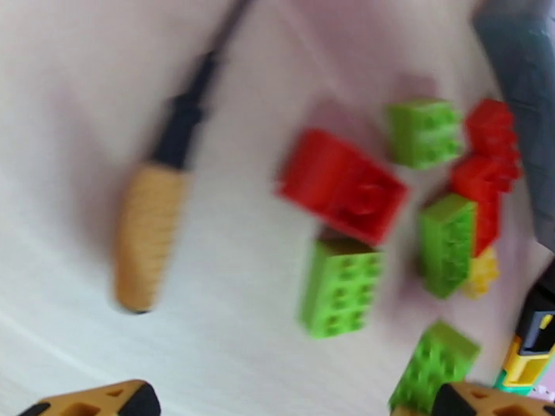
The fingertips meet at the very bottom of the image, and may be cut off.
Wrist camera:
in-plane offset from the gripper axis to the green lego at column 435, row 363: right: 0.071 m / down: 0.038 m
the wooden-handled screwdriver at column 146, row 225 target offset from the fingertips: left: 0.050 m / up: 0.044 m / forward: 0.034 m
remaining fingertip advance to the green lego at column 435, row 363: 0.046 m
